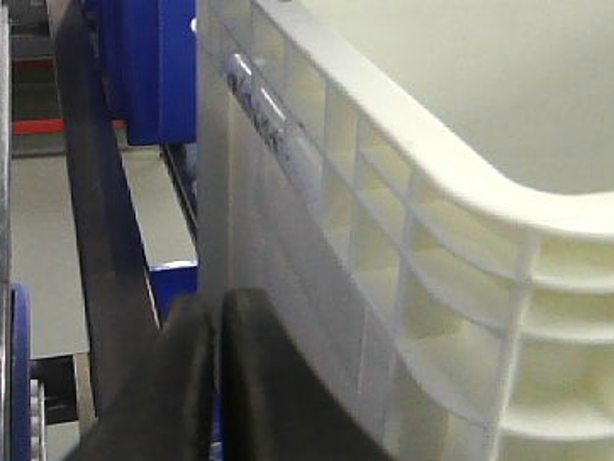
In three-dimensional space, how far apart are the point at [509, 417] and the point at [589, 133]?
about 35cm
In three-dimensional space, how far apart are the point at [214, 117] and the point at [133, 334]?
about 13cm
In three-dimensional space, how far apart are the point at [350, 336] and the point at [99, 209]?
about 33cm
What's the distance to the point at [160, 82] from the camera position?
about 62cm
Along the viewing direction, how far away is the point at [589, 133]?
about 51cm
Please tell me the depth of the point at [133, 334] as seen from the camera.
about 43cm
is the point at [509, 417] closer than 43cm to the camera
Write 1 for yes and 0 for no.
1
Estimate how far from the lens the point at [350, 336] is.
about 24cm
